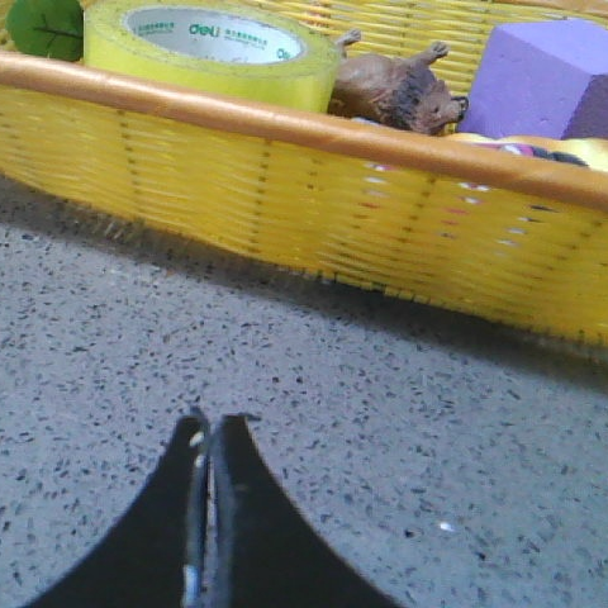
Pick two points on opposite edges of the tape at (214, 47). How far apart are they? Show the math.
Actual size ≈ 10.4 cm
Edge pixels: (86, 22), (336, 69)
Size in pixels = √((336 − 86)² + (69 − 22)²) = 254 px
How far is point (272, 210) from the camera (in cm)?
19.6
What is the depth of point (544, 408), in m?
0.197
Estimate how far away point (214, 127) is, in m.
0.169
